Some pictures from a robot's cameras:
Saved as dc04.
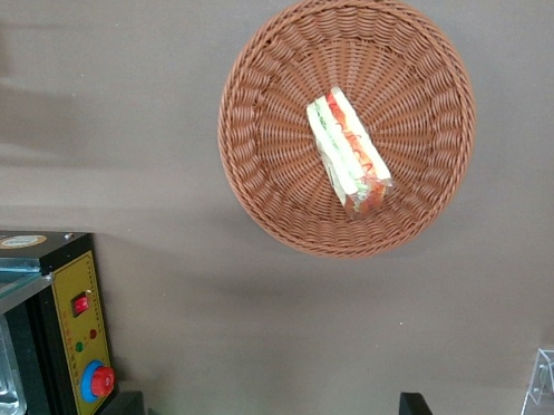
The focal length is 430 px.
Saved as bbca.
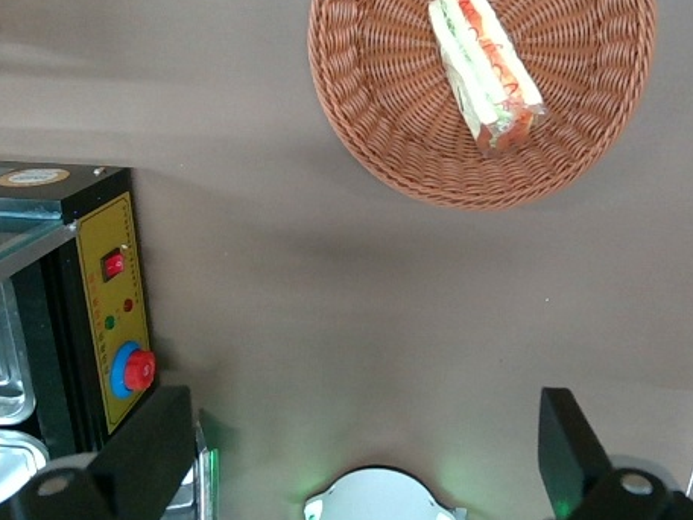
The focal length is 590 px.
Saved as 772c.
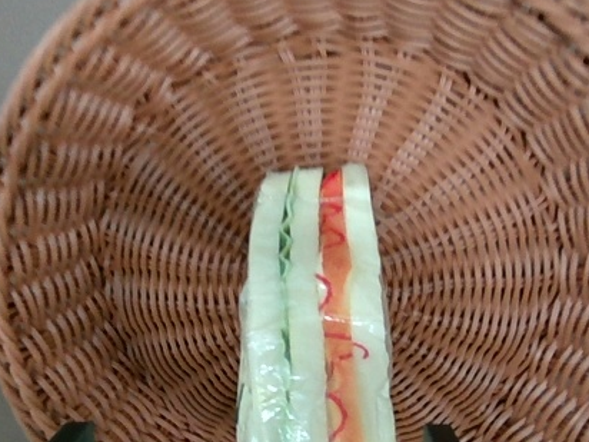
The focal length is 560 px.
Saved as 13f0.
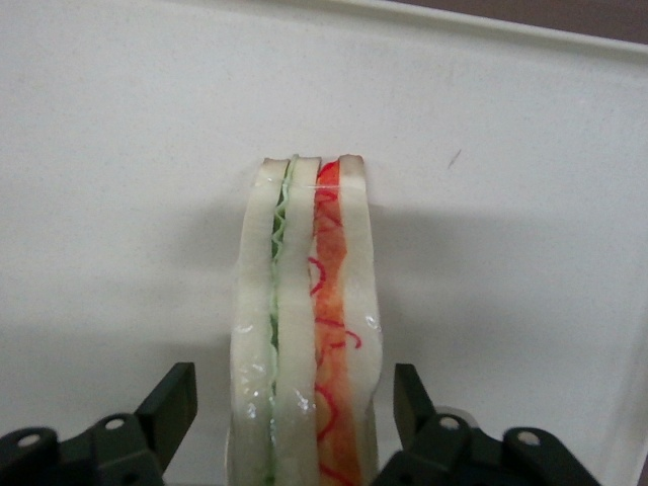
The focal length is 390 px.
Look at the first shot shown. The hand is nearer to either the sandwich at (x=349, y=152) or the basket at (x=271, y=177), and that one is the sandwich.
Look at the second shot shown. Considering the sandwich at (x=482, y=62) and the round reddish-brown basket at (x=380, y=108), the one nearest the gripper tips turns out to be the sandwich.
